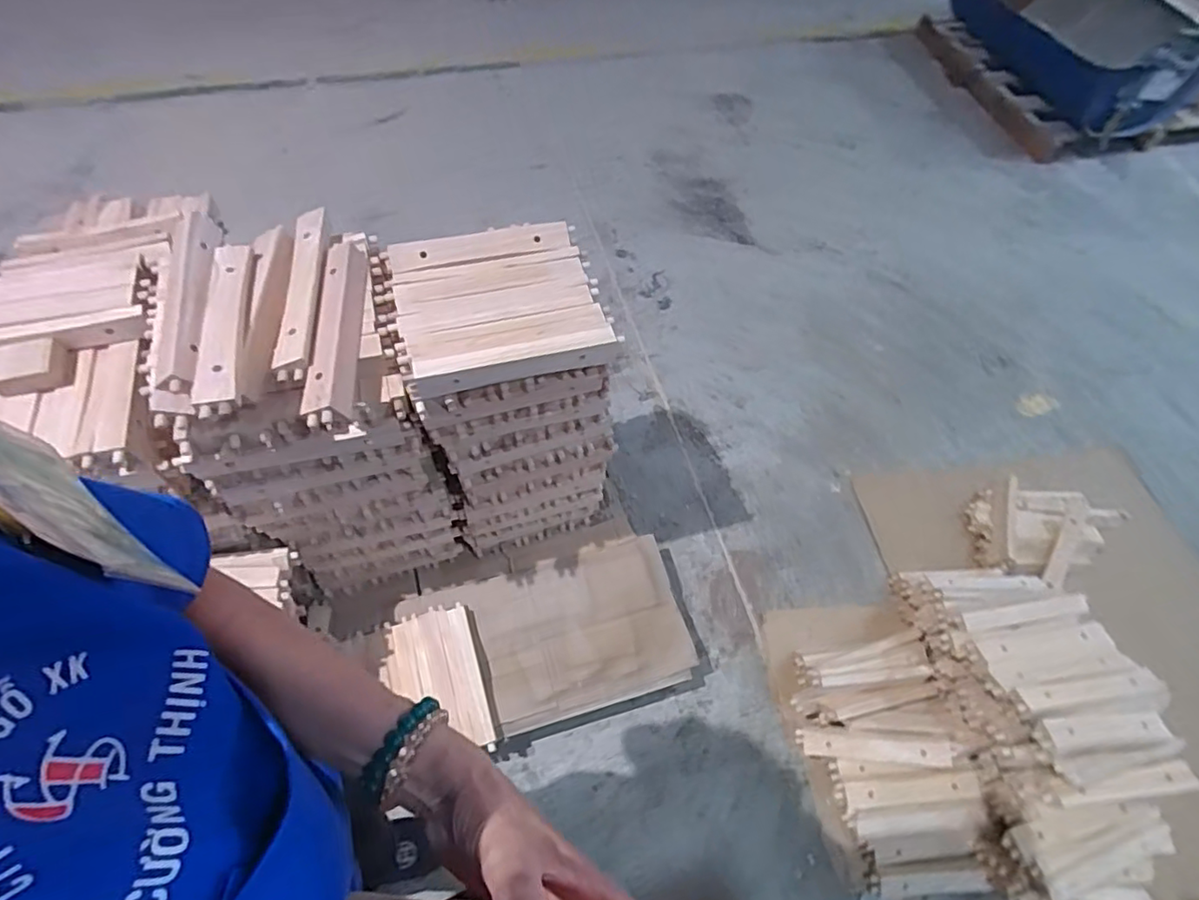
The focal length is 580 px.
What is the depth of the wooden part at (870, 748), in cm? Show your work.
Endpoints: (796, 740), (964, 755)
Actual size ≈ 30.8 cm
Size in pixels = √((964 - 796)² + (755 - 740)²) = 169 px
Distance = focal length × actual size / size in pixels = 580 × 30.8 / 169 = 105.7 cm
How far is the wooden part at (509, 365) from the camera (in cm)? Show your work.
Endpoints: (414, 381), (620, 342)
Actual size ≈ 26.3 cm
Size in pixels = √((620 - 414)² + (381 - 342)²) = 210 px
Distance = focal length × actual size / size in pixels = 580 × 26.3 / 210 = 72.6 cm
